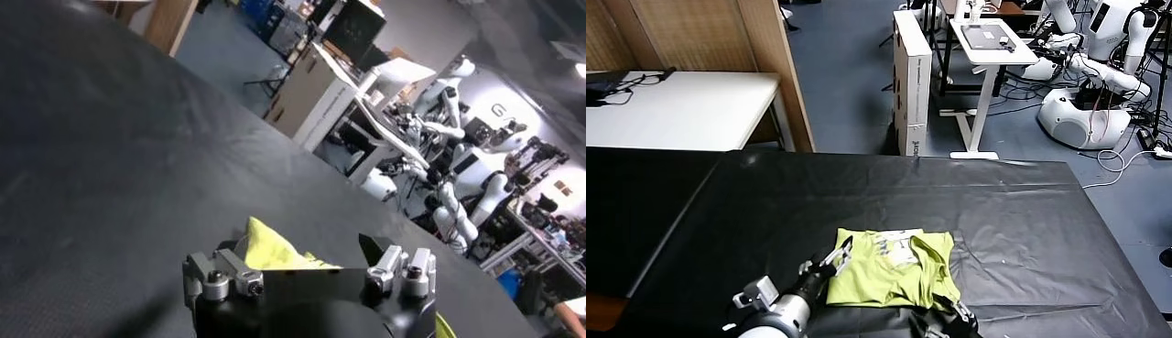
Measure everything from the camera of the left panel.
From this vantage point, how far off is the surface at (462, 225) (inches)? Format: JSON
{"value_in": 72.8}
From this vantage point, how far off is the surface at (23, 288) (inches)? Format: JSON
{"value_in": 7.0}
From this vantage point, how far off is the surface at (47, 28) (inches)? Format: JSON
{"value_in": 14.7}
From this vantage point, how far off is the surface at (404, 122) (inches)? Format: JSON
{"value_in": 113.4}
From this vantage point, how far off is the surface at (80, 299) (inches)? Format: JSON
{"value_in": 7.6}
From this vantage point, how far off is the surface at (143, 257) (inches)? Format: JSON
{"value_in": 9.5}
